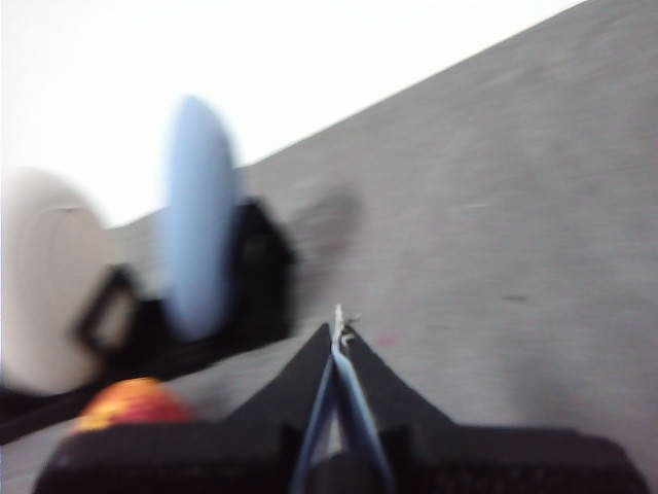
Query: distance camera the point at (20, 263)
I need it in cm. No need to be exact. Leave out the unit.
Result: 34
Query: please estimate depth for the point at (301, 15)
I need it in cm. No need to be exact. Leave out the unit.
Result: 69
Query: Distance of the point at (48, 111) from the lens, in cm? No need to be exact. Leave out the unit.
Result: 76
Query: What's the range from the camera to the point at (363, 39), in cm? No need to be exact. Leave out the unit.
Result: 71
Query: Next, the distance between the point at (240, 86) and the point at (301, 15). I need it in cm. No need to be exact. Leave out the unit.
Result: 14
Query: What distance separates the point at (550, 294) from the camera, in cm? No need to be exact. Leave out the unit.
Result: 29
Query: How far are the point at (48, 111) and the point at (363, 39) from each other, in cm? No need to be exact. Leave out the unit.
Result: 52
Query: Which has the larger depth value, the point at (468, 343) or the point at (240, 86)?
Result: point at (240, 86)
